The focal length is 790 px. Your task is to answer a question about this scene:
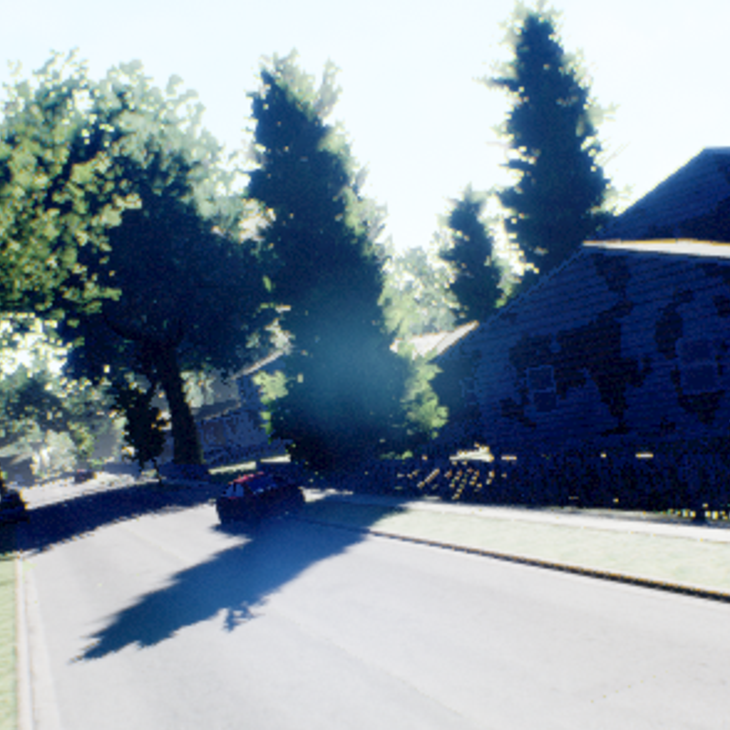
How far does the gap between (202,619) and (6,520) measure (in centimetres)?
3827

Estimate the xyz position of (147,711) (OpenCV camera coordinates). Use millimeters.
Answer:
(-2981, 4753, 10227)

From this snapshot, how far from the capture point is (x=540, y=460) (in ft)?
64.6

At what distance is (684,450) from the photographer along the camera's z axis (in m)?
25.2

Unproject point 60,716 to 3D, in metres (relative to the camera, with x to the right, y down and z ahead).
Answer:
(-4.38, 5.06, 10.70)

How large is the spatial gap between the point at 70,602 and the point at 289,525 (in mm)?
8013

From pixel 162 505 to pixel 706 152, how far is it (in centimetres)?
3023

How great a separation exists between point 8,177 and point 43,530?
29.1m

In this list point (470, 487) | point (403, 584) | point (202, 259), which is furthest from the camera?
point (202, 259)

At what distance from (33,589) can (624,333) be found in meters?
18.9

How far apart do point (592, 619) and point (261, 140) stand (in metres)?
23.4

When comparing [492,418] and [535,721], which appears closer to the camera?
[535,721]

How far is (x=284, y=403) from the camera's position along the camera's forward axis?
28689 millimetres

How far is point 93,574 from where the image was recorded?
23.0 m

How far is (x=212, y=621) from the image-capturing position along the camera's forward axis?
47.5 ft

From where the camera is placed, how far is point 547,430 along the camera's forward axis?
2581 centimetres

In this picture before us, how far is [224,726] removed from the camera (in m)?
9.18

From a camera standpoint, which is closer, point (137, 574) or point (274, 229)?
point (137, 574)

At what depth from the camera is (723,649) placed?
8.80 m

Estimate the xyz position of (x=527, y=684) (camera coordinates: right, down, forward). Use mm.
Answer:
(1869, 3715, 8787)

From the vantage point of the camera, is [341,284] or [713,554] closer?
[713,554]

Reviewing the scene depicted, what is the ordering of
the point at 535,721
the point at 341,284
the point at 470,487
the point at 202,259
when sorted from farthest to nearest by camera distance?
the point at 202,259
the point at 341,284
the point at 470,487
the point at 535,721

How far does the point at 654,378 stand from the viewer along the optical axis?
76.0ft
